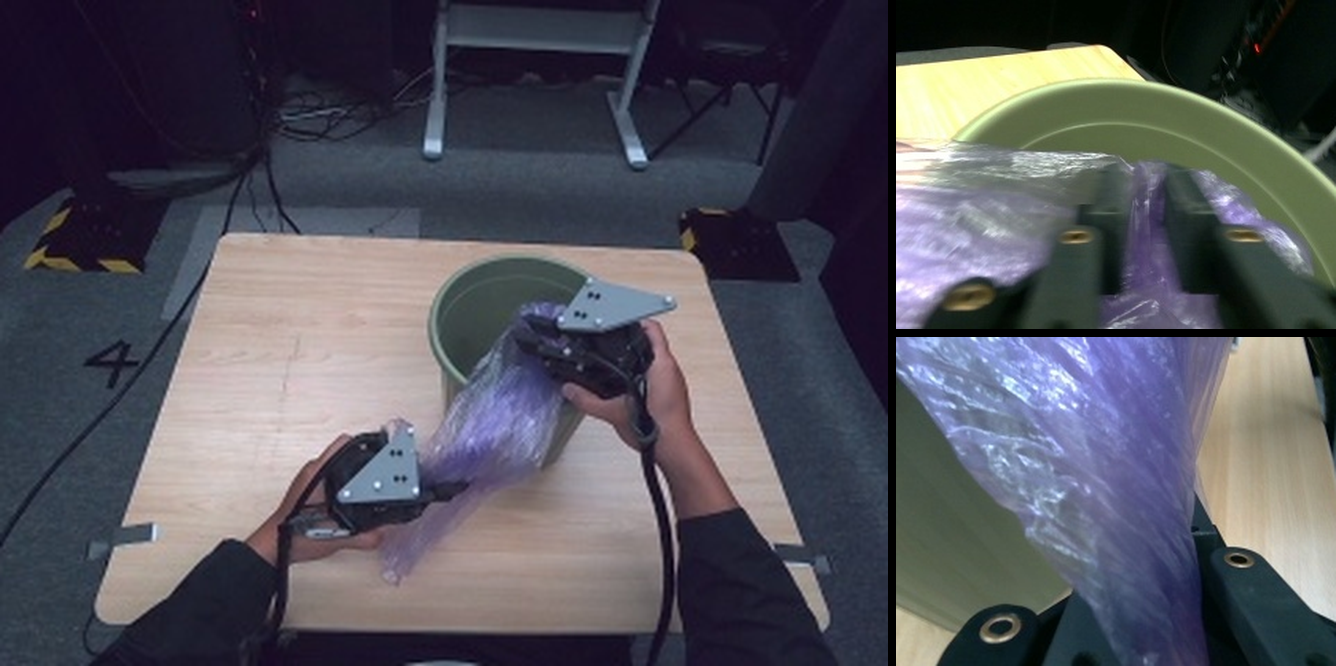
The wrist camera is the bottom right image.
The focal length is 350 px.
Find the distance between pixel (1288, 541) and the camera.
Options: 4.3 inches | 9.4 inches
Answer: 9.4 inches
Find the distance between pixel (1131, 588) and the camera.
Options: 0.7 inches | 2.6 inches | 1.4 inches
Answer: 2.6 inches
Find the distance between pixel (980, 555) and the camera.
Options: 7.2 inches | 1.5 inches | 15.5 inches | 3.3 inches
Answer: 7.2 inches
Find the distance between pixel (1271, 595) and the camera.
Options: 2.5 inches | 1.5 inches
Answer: 2.5 inches
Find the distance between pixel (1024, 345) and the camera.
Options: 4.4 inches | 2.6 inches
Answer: 2.6 inches
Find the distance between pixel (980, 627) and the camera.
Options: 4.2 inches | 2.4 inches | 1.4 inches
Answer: 2.4 inches
